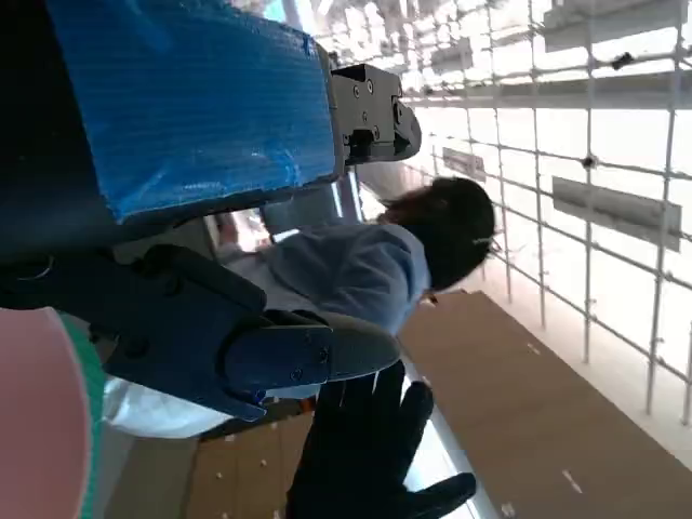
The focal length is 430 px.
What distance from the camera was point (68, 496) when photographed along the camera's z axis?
10.66 inches

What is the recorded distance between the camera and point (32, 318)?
28.0 cm

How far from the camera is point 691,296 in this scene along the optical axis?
8.289ft

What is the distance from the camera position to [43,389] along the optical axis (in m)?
0.293

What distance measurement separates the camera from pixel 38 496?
266 mm

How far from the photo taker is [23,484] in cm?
26.8

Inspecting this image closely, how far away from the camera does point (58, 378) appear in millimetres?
297

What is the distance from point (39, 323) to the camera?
28.4 centimetres
